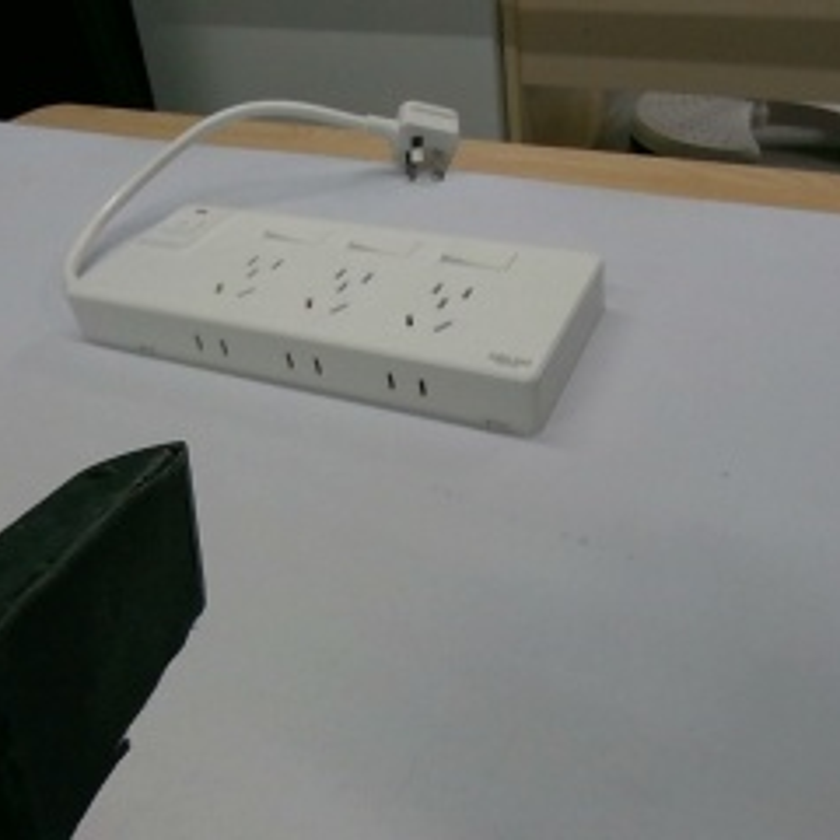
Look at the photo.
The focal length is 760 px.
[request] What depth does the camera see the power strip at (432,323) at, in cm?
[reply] around 27.8 centimeters
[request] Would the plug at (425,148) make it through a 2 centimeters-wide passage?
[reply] no
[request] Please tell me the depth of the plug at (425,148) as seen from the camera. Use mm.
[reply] around 433 millimeters
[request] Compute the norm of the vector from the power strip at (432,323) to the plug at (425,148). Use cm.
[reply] around 19.6 centimeters
